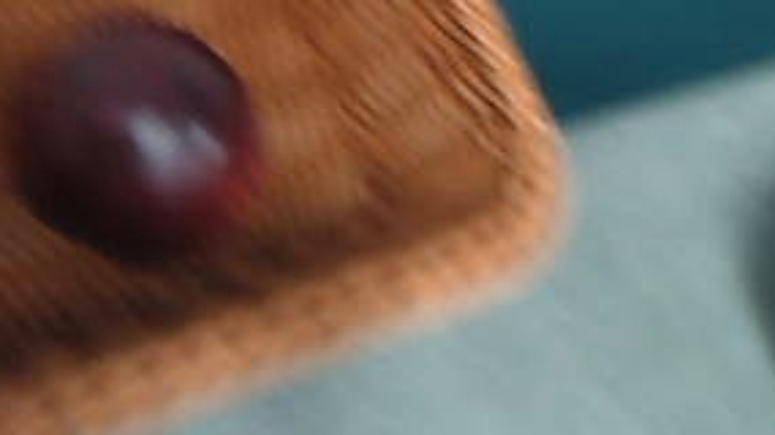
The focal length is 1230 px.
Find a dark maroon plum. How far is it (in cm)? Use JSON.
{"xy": [137, 145], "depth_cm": 28.9}
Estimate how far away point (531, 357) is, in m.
0.37
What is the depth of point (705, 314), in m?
0.39
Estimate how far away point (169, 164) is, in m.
0.29
